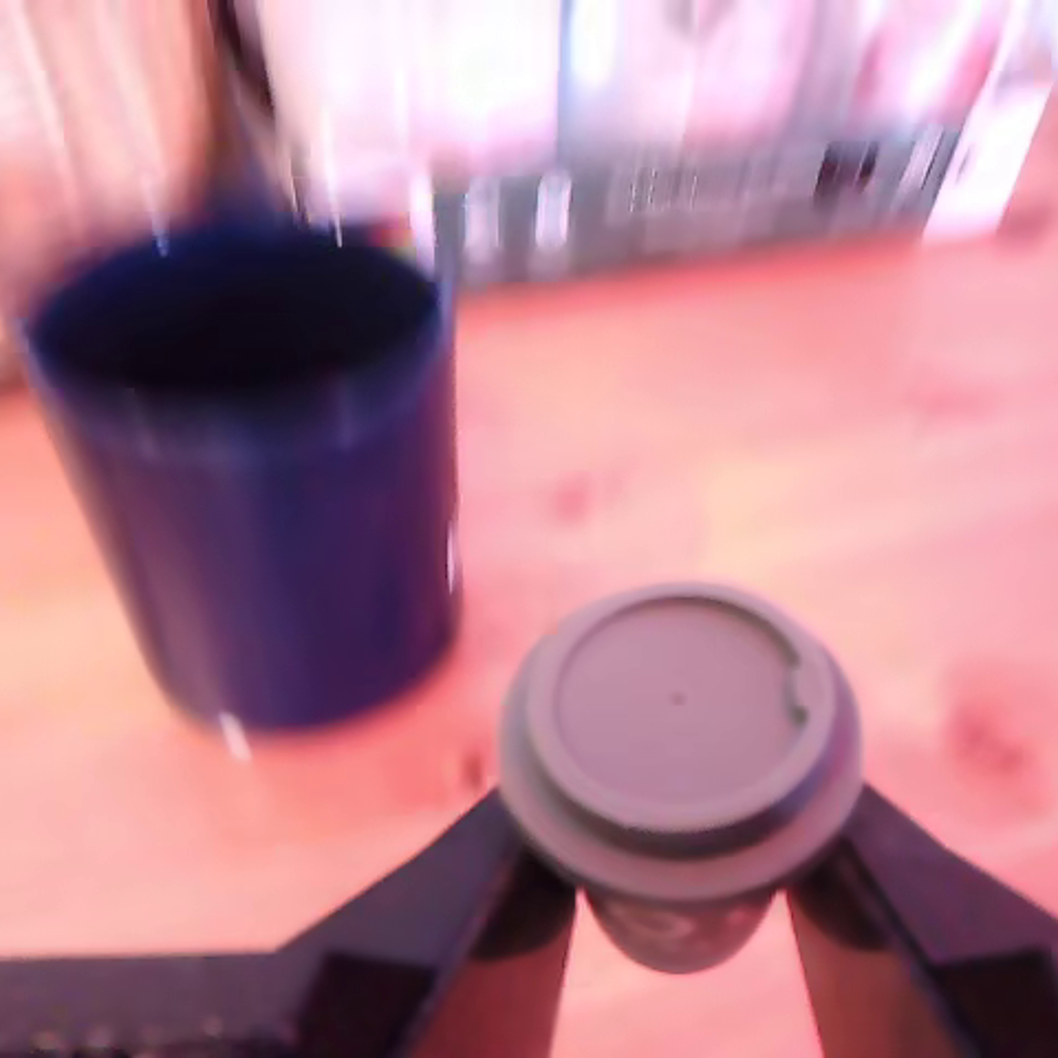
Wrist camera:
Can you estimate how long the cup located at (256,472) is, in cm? 11.6
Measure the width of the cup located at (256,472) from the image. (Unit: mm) 73
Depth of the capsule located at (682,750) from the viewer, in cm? 9.2
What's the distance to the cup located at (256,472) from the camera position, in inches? 7.0
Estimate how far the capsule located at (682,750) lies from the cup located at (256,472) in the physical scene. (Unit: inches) 4.5
